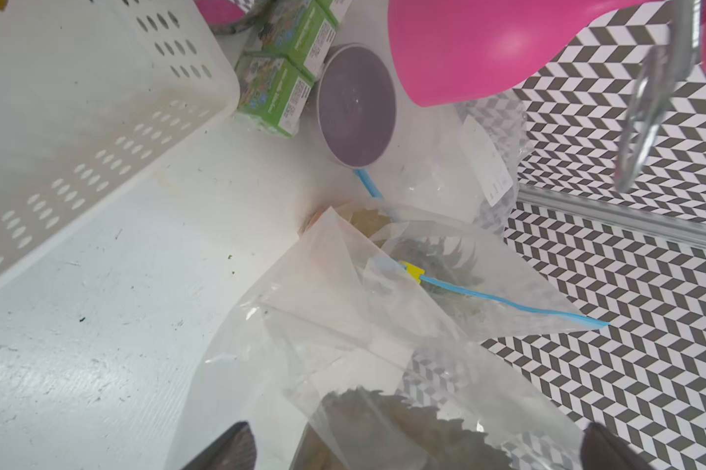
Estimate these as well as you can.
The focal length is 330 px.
From the wrist camera view, how far is the white perforated basket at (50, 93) from the fingertips? Tell me briefly.
Looks like 30.0 cm.
